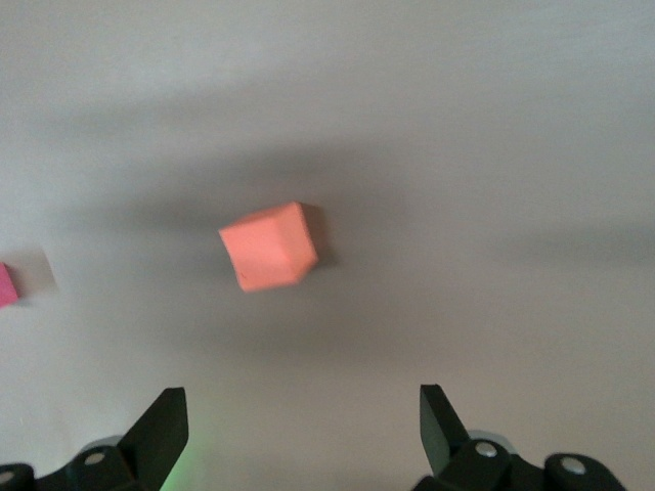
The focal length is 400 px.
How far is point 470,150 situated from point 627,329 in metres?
0.220

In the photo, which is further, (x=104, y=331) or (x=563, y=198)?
(x=104, y=331)

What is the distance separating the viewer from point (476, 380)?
1.392 feet

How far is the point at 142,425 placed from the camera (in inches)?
4.71

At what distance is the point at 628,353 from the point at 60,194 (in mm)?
650

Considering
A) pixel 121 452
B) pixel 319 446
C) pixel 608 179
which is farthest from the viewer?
pixel 319 446

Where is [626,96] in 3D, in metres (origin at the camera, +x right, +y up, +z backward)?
(0.226, 0.115, -0.299)

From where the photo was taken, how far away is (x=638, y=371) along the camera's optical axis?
0.371m

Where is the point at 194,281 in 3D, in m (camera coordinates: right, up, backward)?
(-0.164, -0.042, -0.479)

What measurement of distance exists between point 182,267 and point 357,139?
0.862 feet

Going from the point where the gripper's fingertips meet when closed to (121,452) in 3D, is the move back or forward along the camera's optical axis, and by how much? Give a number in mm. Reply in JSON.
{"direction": "back", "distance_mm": 54}

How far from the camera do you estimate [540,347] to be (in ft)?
1.279

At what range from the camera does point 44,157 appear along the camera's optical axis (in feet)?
1.565

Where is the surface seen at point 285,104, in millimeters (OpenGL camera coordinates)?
(-42, 134, -373)

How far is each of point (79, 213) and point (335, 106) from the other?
1.169 feet

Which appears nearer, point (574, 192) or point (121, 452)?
point (121, 452)

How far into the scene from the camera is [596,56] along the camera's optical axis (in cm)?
29.6

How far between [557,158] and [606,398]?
0.248 meters

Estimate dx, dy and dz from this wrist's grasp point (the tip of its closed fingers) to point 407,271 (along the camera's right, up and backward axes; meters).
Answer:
(0.090, 0.035, -0.239)

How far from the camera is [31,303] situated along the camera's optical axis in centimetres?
58.1

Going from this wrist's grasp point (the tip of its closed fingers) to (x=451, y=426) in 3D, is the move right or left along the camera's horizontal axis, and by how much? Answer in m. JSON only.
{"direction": "right", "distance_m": 0.047}

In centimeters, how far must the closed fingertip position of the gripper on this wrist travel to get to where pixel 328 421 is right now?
38.0

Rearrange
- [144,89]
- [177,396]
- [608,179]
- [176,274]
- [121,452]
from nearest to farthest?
[121,452], [177,396], [608,179], [144,89], [176,274]

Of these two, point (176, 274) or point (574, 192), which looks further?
point (176, 274)

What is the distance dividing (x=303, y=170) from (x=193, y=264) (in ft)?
0.605

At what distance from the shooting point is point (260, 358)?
1.618 feet

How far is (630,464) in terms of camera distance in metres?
0.406
